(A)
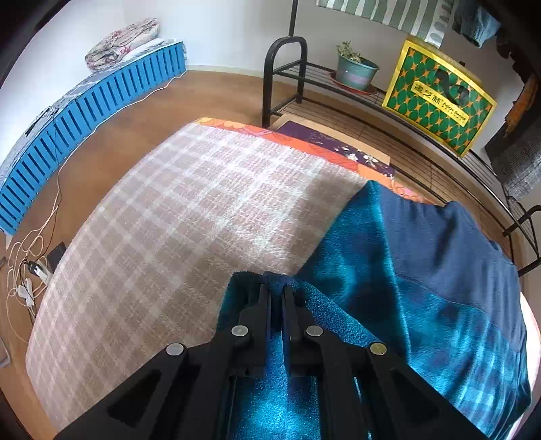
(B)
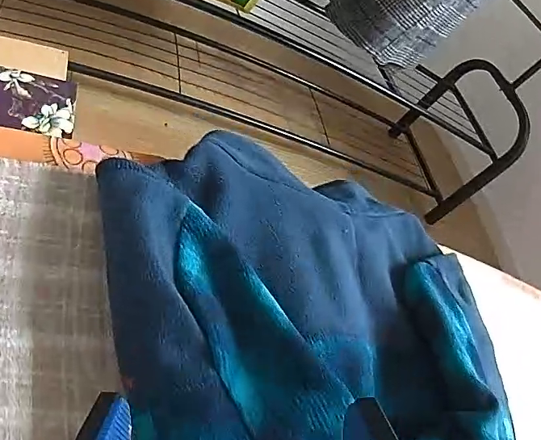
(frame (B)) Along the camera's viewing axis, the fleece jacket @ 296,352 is twenty-two centimetres out.
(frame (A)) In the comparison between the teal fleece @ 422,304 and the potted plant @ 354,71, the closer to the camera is the teal fleece.
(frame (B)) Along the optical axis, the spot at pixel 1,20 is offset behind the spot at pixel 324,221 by forty centimetres.
